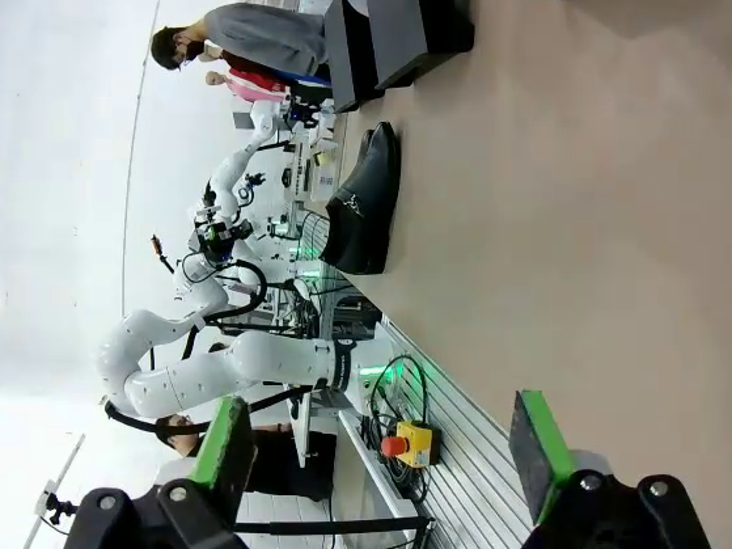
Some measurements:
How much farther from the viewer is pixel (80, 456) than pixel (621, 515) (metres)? 3.118
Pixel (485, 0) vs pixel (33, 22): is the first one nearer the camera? yes
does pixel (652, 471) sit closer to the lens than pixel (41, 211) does yes
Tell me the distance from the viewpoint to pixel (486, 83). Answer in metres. 0.510
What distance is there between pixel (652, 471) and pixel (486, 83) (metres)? 0.439
